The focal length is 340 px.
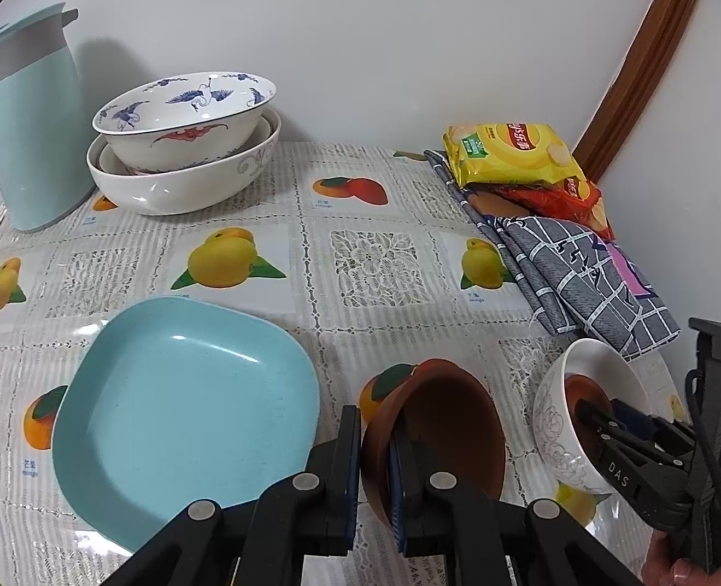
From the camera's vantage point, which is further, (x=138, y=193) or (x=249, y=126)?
(x=249, y=126)

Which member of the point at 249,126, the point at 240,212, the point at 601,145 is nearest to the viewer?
the point at 249,126

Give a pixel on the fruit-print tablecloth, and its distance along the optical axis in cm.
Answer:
[376,257], 29.7 cm

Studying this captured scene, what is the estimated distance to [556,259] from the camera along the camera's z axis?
0.287 m

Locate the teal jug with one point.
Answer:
(31, 121)

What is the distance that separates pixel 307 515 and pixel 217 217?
10.98 inches

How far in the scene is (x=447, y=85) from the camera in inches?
16.14

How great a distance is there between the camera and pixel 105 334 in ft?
0.514

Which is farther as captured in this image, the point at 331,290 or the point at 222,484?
the point at 331,290

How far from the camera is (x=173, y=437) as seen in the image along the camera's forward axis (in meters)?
0.154

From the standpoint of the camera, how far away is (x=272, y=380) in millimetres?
182

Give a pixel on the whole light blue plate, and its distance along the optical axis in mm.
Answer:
(184, 415), 163 mm

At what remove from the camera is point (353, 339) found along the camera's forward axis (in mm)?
238

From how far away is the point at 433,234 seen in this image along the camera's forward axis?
0.339m

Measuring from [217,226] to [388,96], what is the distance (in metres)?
0.300

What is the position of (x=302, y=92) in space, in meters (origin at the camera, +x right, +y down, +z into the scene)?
(-0.076, -0.261, 0.376)

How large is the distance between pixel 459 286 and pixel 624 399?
186 millimetres

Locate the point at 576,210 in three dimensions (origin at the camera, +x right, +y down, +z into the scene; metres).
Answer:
(0.305, -0.127, 0.398)

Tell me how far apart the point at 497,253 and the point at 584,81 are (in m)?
0.436

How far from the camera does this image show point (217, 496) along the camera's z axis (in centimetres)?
14.1
